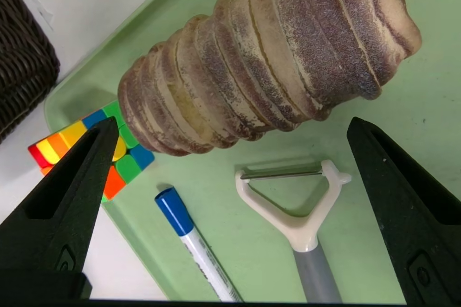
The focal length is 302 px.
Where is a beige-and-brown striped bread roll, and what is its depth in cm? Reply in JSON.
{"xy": [267, 61], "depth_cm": 11.6}
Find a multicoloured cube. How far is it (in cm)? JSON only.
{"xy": [128, 158], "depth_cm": 21.9}
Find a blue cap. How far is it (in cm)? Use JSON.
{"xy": [174, 212], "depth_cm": 24.1}
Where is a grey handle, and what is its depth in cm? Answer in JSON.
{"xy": [318, 276], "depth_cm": 19.4}
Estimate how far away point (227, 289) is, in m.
0.259
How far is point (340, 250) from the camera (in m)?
0.194
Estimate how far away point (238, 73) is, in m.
0.124
